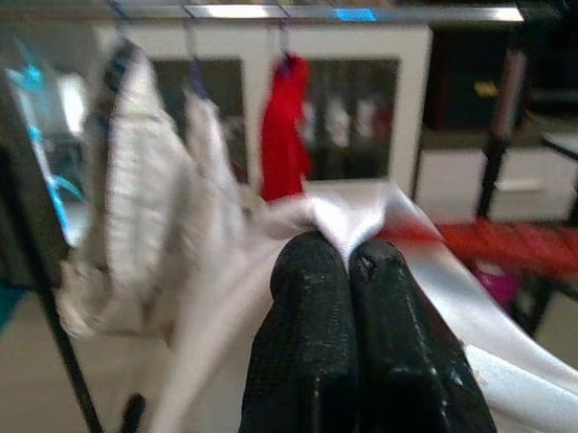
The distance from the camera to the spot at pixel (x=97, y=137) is 51.2 centimetres.
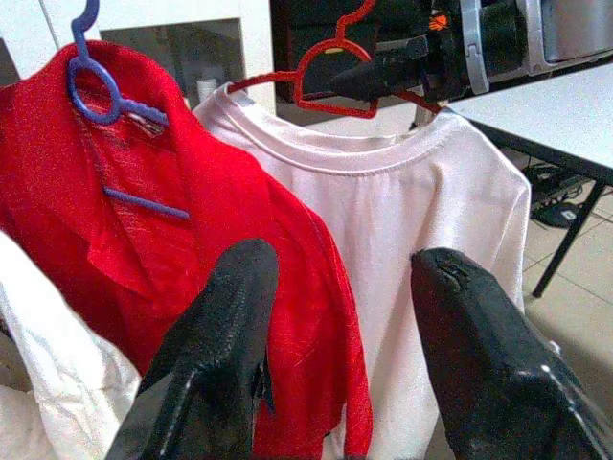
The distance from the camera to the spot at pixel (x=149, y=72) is 24.0 centimetres.
